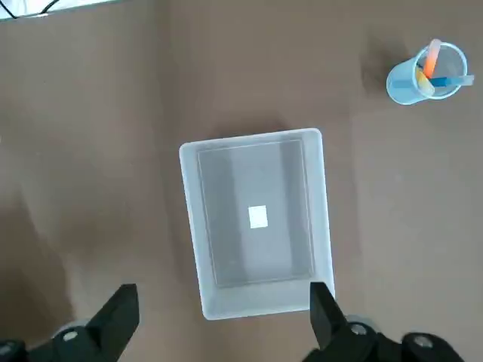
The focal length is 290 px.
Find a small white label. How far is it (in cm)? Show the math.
Pixel: (257, 217)
Endpoints: (256, 206), (259, 227)
Apparent span = sqrt((259 - 256)^2 + (227 - 206)^2) = 21 px
Physical span: about 4.4 cm
Distance = focal length * physical span / apparent span = 290 * 4.4 / 21 = 60.8 cm
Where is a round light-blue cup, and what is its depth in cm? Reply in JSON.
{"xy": [407, 82], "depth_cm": 50.1}
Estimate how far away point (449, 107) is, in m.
0.57
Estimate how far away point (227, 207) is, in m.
0.60
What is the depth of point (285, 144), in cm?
58.3
